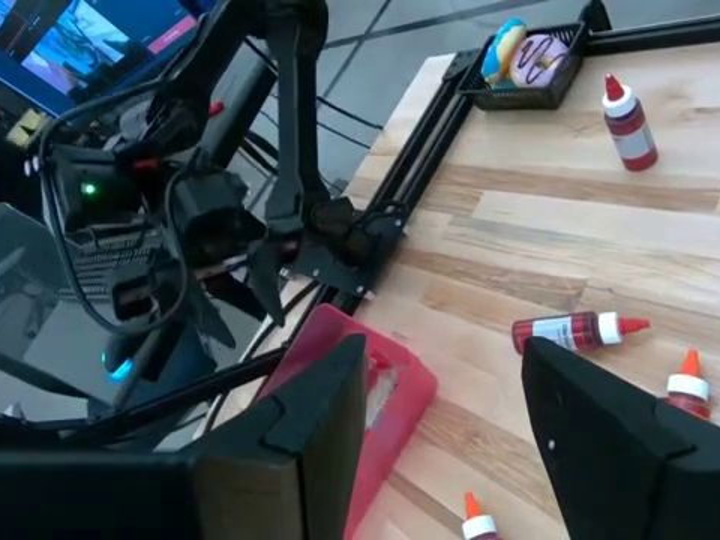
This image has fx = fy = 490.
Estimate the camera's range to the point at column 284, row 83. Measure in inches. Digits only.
23.8
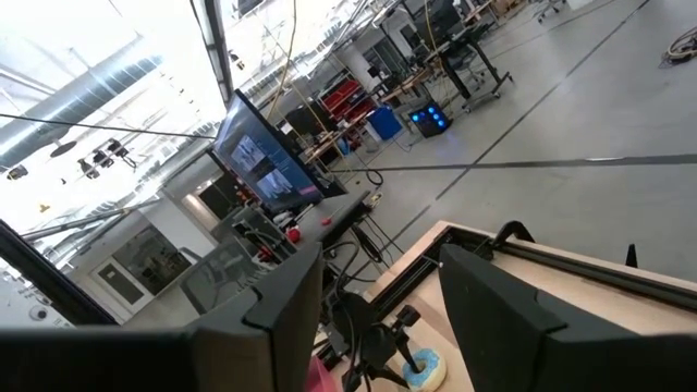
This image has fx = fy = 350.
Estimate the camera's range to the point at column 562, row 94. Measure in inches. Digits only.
148.9
